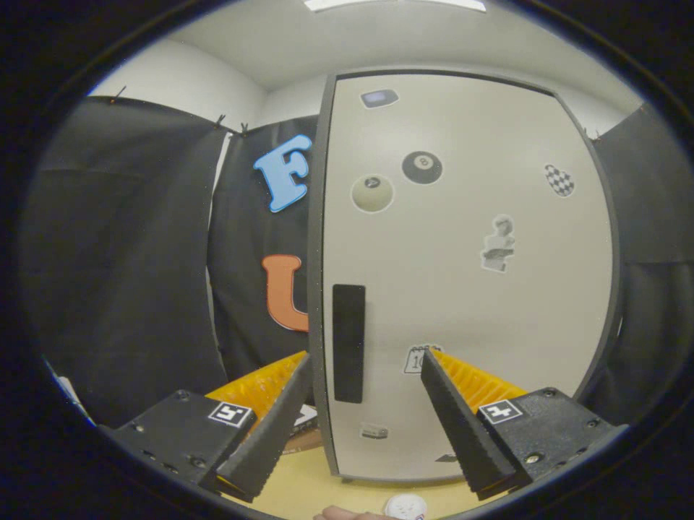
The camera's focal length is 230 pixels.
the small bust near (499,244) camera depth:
0.205m
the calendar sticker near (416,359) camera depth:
0.230m
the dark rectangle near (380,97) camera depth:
0.252m
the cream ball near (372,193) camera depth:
0.254m
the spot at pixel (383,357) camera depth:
0.243m
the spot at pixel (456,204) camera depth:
0.221m
